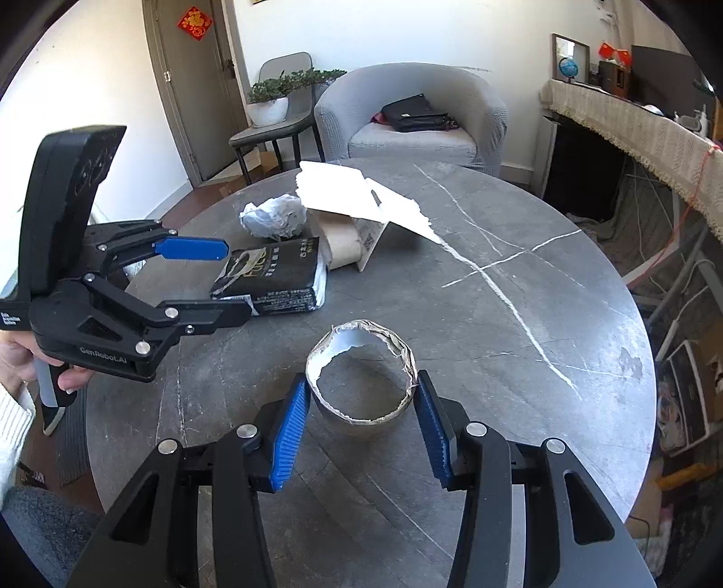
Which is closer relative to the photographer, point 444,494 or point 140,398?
point 444,494

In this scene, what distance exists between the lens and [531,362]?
0.132 m

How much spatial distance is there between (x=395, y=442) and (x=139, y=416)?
16.5cm

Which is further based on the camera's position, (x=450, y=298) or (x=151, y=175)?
(x=151, y=175)

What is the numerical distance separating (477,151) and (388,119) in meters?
0.469

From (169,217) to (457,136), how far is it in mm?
1973

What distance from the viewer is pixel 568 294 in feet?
0.520

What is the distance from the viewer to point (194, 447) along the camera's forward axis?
69 millimetres

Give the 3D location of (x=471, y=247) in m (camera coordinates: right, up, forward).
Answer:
(0.086, 0.045, 0.200)

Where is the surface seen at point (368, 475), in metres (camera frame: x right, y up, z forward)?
(0.003, -0.076, 0.107)

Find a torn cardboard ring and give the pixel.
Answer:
[362,380]

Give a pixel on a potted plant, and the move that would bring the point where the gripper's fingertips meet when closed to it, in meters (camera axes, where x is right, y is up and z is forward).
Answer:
(271, 102), offset (-0.436, 1.024, 0.907)

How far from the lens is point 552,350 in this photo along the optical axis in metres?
0.133

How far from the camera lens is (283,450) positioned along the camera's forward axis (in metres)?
0.074

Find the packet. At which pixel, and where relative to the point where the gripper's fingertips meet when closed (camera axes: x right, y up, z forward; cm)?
[276, 278], offset (-5.2, 5.2, 3.1)

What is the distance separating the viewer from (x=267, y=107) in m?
1.058

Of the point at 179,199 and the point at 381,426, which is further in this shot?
the point at 179,199

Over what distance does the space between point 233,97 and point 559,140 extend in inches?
107.19

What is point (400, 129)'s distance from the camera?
954 millimetres

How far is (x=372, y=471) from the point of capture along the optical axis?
4.26 inches

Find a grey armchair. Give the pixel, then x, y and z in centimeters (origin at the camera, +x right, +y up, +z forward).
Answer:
(411, 118), at (21.0, 76.9, 94.3)
